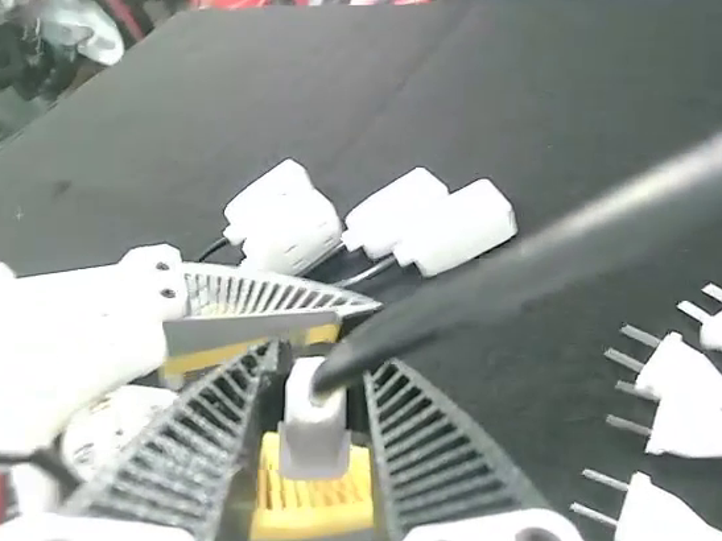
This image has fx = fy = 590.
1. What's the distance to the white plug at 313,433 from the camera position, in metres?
0.120
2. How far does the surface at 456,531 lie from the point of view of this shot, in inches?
3.0
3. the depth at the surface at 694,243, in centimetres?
24.0
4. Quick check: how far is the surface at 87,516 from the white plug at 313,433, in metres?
0.048
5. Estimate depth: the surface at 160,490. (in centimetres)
8.5
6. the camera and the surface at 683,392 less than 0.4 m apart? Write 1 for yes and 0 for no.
1
